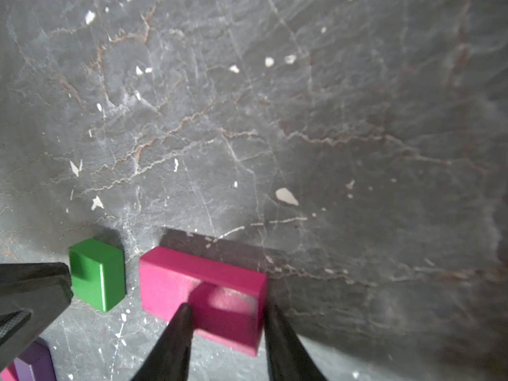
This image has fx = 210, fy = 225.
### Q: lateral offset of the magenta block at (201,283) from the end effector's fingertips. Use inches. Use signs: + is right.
-0.5

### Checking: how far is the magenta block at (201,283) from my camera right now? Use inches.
3.6

